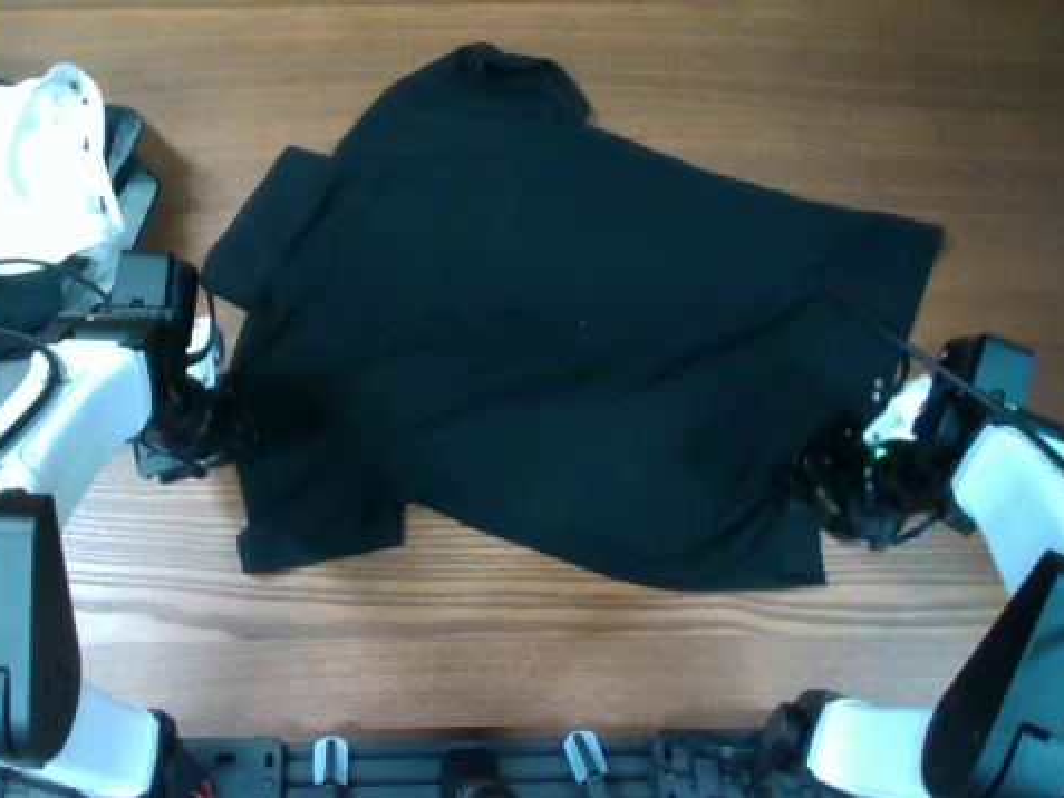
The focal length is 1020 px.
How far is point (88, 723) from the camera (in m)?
0.58
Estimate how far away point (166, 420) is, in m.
0.73
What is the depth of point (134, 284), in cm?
71.8
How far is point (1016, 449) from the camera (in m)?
0.59
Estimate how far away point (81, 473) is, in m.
0.55
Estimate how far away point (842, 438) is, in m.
0.80
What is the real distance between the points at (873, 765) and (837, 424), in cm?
28.9
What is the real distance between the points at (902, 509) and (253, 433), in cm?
49.3
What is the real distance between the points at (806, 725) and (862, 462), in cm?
20.2
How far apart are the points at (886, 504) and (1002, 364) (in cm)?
12.8
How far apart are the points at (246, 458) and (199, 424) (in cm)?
6.4
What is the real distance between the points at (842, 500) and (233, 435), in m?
0.48
